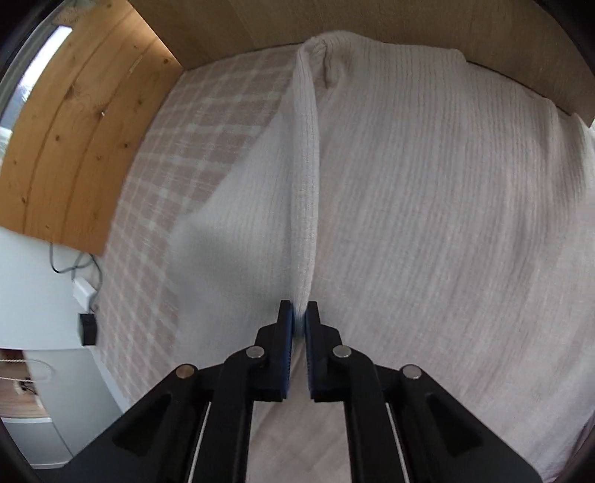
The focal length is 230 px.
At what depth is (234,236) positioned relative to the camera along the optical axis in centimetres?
15.5

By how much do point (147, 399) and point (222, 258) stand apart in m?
0.12

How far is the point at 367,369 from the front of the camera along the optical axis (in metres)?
0.07

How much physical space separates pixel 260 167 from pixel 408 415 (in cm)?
16.1

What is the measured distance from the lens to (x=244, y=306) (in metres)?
0.15

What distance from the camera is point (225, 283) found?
0.16 metres

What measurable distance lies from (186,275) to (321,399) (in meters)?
0.16

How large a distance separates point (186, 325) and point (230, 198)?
117 millimetres

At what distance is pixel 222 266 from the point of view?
0.16 meters

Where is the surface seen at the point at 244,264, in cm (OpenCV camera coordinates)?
(-3.5, 1.0, 15.1)

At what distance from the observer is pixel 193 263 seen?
0.18 m

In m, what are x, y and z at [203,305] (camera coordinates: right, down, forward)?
(-0.076, 0.046, 0.170)

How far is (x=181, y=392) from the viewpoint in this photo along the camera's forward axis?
5.5 cm

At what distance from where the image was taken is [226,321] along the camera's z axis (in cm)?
15.7

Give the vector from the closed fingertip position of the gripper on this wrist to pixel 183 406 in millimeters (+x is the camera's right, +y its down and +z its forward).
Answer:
(-35, 10, -80)

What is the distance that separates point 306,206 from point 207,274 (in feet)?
0.32

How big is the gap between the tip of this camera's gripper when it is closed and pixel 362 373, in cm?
6.8

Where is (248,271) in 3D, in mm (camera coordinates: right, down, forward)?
(-32, 15, 150)

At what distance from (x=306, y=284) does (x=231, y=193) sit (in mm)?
90

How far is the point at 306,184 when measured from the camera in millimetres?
124
